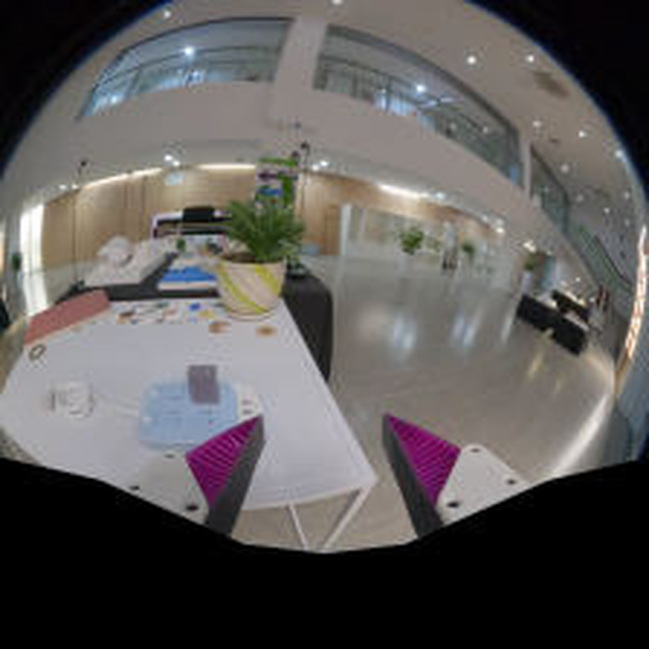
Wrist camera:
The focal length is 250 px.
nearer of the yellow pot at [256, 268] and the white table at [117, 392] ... The white table
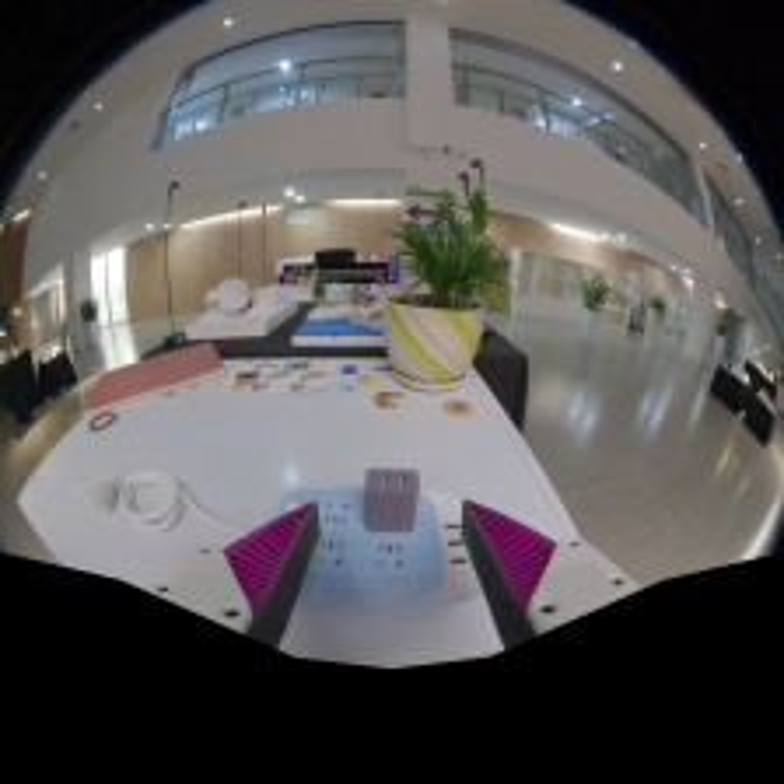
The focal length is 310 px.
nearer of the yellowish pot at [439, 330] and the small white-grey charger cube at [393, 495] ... The small white-grey charger cube
